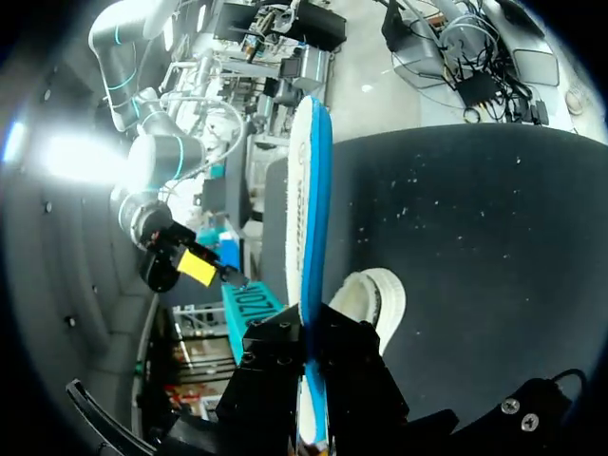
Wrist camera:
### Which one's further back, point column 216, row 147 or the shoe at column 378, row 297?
point column 216, row 147

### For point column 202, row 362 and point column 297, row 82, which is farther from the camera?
point column 202, row 362

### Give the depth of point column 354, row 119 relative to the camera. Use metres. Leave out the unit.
1.29

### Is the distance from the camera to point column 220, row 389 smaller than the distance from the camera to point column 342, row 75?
Nope

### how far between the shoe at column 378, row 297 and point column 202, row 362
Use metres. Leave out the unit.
4.33

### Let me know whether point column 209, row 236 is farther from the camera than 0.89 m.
Yep

